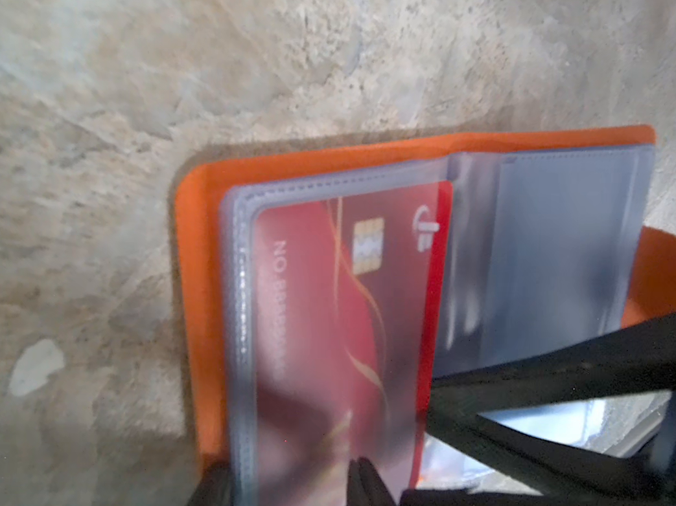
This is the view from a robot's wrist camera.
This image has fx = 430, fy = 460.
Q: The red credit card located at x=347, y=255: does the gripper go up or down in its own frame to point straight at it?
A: Up.
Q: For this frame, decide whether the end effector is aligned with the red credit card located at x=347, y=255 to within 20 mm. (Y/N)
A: N.
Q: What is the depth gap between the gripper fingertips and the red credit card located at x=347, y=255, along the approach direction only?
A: 16 mm.
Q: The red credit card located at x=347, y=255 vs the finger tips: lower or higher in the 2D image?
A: Higher.
